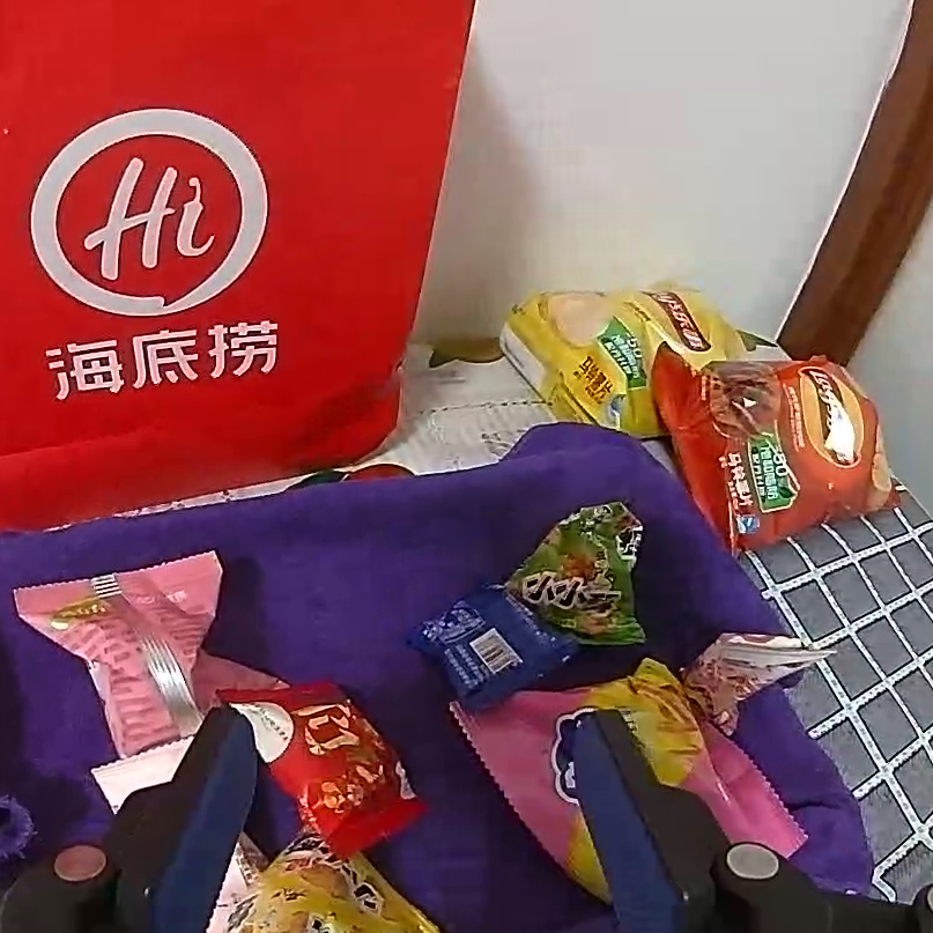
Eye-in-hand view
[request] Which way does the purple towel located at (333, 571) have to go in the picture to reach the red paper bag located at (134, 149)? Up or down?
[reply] Up.
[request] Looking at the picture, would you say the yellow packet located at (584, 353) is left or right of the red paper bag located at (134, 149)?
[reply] Right.
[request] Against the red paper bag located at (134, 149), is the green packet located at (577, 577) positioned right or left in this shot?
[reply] Right.
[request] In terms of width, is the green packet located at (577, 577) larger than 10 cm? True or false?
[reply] False.
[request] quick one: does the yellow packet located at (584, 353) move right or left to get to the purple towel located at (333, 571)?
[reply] Left.
